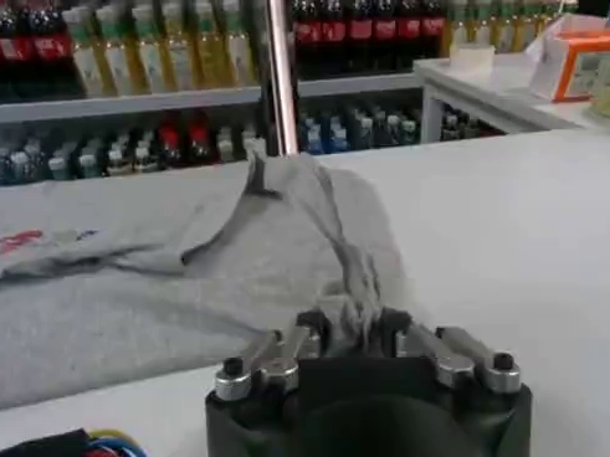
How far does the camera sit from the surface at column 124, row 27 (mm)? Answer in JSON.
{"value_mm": 1025}
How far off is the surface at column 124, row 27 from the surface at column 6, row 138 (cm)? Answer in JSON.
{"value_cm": 42.1}
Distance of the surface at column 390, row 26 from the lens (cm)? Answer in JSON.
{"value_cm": 107.7}
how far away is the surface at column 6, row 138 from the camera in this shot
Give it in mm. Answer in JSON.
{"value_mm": 1118}
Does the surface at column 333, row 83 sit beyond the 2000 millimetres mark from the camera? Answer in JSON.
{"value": false}
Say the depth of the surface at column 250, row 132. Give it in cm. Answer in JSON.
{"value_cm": 117.2}
